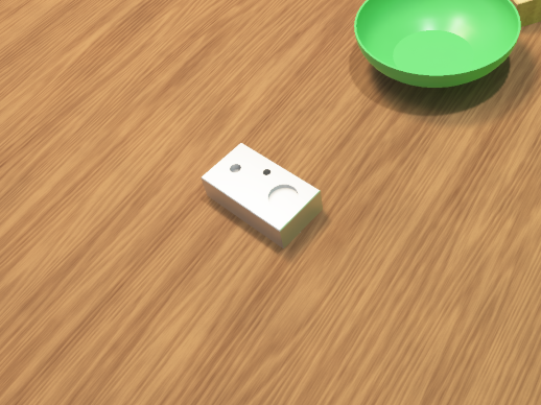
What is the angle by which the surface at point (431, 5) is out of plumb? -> 49 deg
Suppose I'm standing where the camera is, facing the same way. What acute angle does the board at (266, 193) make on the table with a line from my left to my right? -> 43 deg
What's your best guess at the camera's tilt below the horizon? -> 52 deg
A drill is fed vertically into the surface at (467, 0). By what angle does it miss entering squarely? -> 53 deg
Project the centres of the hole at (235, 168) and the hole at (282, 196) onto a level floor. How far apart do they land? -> 4 cm
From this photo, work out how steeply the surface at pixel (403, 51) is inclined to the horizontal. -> 0 deg
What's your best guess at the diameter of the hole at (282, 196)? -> 2 cm
